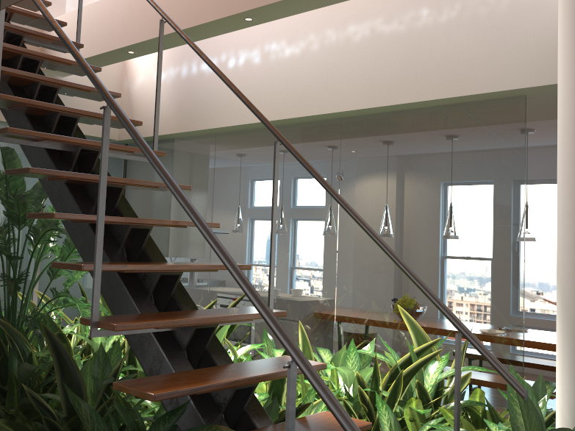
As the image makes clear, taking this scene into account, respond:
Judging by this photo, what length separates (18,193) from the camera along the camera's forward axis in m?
3.47

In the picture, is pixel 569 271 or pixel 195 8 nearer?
pixel 569 271

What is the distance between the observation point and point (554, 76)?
319cm

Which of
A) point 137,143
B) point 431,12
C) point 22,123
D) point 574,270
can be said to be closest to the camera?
point 137,143

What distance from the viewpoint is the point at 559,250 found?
7.85 ft

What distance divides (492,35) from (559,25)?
1.00 metres

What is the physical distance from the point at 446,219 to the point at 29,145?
2236 mm

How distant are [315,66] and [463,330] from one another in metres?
2.55

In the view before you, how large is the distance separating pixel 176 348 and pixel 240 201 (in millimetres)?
2634

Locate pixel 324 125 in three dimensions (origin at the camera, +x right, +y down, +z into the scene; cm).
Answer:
(25, -60, 430)

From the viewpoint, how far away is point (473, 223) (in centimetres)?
358

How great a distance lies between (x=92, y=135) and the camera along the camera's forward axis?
5.43 meters

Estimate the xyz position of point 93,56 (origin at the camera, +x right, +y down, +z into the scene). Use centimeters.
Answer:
(-137, -113, 456)

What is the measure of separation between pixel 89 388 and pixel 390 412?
1454mm

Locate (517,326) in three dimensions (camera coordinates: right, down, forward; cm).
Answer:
(118, 57, 340)

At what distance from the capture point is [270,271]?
2.58 metres

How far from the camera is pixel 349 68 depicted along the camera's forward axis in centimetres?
401

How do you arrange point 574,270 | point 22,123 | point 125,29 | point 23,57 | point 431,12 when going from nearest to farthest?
point 574,270 → point 22,123 → point 23,57 → point 431,12 → point 125,29

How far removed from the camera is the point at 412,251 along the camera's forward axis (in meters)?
3.82

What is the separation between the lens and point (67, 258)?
3.84m

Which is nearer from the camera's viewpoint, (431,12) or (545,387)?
(545,387)

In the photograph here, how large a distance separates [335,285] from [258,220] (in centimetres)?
81

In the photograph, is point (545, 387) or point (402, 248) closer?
point (545, 387)
